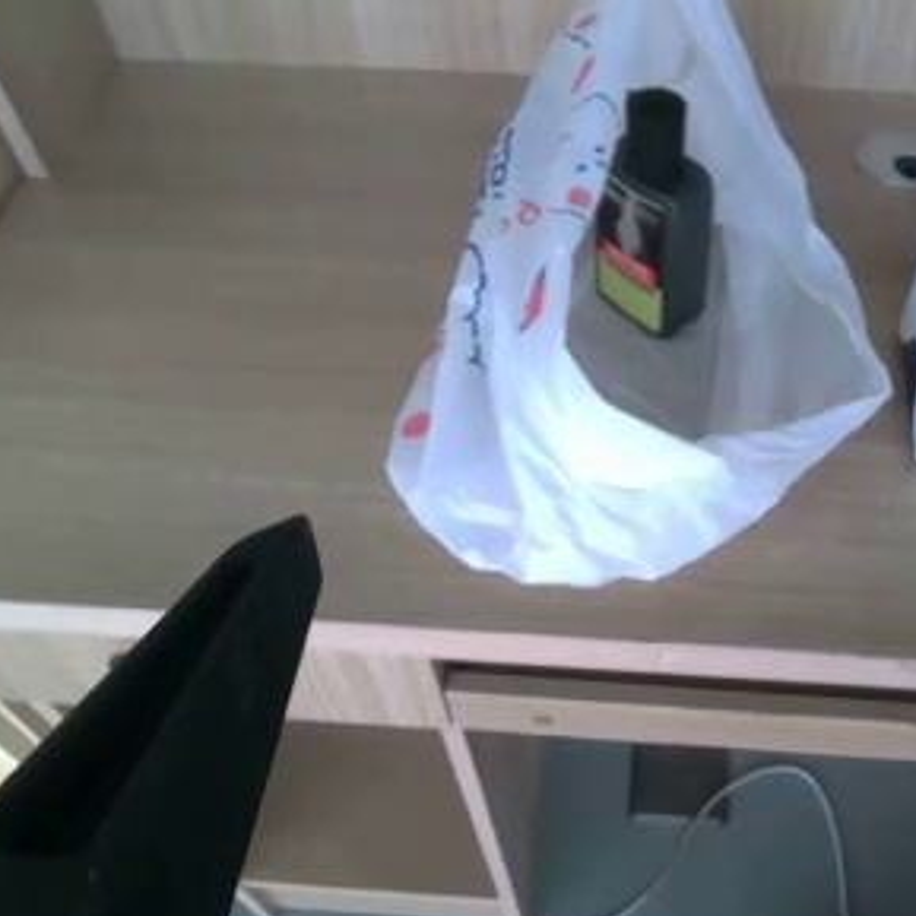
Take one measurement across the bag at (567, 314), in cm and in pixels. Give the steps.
True size ≈ 23.2 cm
Edge pixels: (412, 386), (810, 204)
Size in the image = √((810 − 412)² + (386 − 204)²) = 438 px
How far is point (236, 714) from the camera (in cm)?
10.4
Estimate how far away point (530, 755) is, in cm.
102.0
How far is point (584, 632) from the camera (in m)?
0.481
